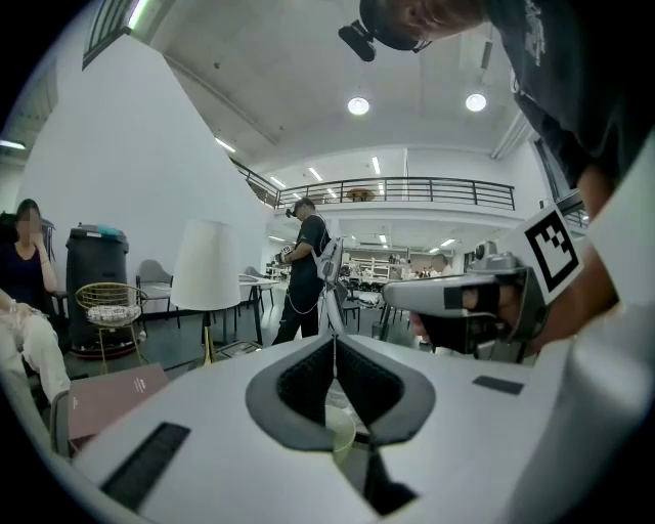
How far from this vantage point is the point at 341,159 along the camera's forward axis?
5612 millimetres

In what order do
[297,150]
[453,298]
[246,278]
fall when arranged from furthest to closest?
[297,150] > [246,278] > [453,298]

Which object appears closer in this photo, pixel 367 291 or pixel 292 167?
pixel 367 291

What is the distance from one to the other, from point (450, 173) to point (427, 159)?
0.817 m

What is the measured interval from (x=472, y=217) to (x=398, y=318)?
9.909ft

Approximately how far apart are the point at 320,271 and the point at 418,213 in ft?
11.019

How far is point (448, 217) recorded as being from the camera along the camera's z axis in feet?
10.244

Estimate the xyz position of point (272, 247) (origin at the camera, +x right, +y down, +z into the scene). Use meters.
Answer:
(-2.993, -0.740, 7.847)

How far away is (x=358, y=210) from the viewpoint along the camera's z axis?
398.9cm

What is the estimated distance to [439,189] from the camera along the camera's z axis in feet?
11.420

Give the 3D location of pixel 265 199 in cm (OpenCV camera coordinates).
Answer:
(-221.5, -215.1, 492.6)

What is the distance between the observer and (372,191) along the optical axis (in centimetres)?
433.9

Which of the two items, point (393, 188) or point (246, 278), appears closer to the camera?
point (246, 278)

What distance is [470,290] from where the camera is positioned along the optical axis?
10.4cm

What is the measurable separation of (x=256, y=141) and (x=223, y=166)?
4.750 metres

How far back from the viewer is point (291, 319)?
119.4cm

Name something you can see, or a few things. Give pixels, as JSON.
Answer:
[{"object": "cup", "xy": [342, 430]}]

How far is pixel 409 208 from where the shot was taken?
134.43 inches
